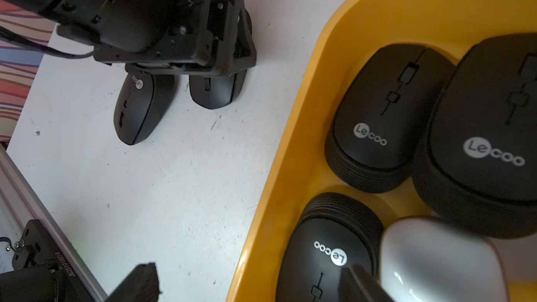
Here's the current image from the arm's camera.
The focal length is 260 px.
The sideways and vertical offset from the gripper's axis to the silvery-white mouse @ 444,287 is 98 millimetres right and 40 millimetres down.
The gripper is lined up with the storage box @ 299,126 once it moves 27 millimetres right and 18 millimetres up.
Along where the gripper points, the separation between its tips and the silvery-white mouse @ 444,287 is 26 millimetres.
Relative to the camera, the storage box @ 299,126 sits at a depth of 163 millimetres.
